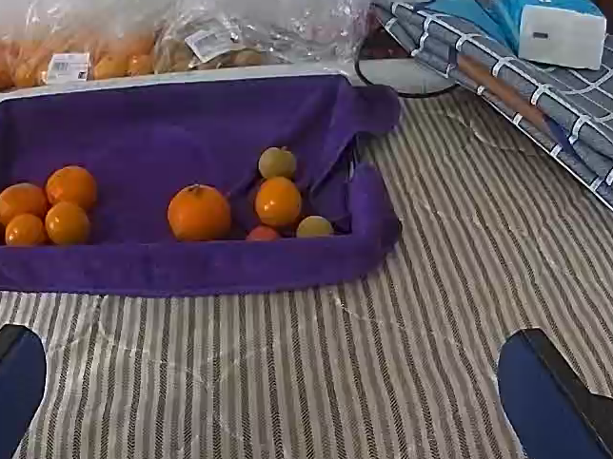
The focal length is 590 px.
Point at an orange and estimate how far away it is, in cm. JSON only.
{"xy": [200, 211], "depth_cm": 38.3}
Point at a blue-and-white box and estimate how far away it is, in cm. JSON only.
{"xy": [548, 18], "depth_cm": 48.0}
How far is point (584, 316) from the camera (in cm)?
32.2
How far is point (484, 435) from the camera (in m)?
0.272
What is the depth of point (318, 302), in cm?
35.8
